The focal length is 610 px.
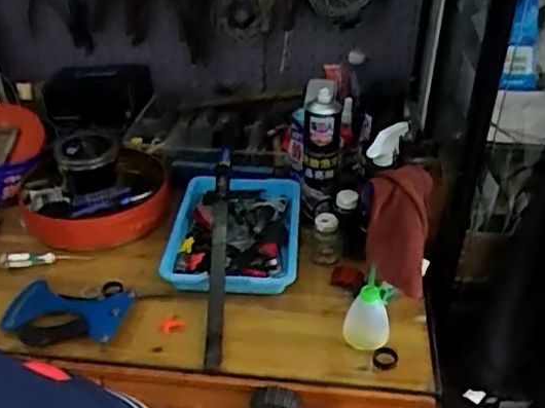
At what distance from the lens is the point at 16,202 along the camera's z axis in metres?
1.25

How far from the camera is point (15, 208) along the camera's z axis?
1.21 m

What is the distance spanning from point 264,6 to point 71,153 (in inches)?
26.11

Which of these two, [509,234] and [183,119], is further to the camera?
[183,119]

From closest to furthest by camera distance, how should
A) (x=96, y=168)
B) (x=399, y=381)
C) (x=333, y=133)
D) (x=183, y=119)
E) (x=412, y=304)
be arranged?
(x=399, y=381) < (x=412, y=304) < (x=333, y=133) < (x=96, y=168) < (x=183, y=119)

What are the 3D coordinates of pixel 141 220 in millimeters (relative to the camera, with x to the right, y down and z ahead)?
(-251, 32, 1173)

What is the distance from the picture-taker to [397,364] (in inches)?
36.05

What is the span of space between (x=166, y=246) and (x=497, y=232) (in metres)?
0.60

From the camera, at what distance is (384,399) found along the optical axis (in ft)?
2.90

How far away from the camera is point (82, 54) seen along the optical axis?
1542 mm

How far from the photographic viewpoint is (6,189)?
1.25 m

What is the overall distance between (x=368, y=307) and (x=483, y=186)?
30.5cm

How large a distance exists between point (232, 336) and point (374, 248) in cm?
27.2

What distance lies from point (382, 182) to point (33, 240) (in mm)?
666

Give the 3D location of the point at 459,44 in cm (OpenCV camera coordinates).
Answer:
(41.3, -35.2, 136.3)

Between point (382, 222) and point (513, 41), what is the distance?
32.9 cm

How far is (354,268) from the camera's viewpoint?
110.6 cm

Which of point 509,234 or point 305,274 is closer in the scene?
point 509,234

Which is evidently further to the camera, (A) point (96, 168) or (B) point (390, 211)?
(A) point (96, 168)

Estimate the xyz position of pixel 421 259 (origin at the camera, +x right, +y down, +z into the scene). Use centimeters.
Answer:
(23.7, 8.9, 97.2)

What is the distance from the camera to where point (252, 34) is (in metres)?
1.67

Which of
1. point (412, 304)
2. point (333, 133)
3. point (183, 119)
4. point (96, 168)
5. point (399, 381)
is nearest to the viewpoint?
point (399, 381)

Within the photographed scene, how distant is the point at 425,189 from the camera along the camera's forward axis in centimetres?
97.9
